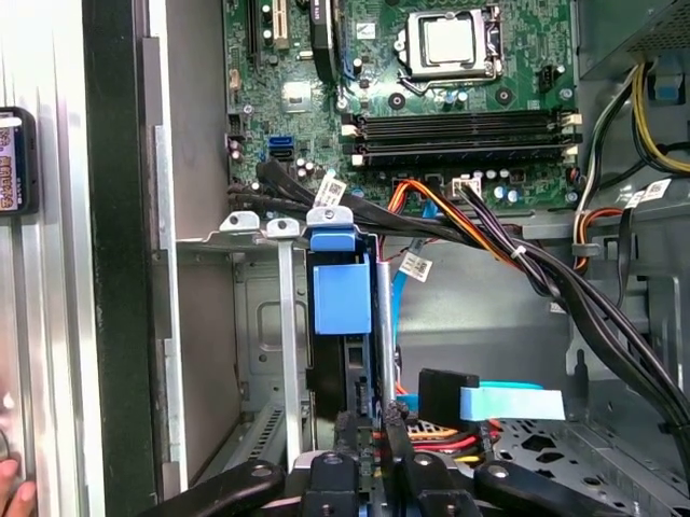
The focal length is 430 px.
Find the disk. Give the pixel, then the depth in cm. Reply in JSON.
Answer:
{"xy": [343, 323], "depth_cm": 16.0}

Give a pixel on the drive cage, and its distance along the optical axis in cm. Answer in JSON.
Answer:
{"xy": [274, 357], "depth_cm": 31.4}

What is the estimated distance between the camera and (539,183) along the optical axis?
11.70 inches

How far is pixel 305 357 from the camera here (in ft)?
0.54

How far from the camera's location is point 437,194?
10.03 inches

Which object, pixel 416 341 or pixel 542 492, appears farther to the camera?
pixel 416 341

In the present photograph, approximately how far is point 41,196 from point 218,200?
0.16m

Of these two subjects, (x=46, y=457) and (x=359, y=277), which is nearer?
(x=359, y=277)

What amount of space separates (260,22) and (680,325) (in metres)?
0.31

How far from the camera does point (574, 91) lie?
0.968 ft

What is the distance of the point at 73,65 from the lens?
12.68 inches

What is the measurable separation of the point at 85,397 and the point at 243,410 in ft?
0.41

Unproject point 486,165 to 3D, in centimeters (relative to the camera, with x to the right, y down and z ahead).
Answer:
(9.7, -6.7, 29.2)

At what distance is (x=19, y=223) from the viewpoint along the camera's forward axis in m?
0.32

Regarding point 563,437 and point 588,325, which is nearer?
point 588,325

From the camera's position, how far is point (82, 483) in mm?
325

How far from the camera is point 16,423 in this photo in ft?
1.07

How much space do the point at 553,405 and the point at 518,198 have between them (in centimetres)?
20.7

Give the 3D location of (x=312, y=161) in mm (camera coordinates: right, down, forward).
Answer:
(-23, -72, 299)
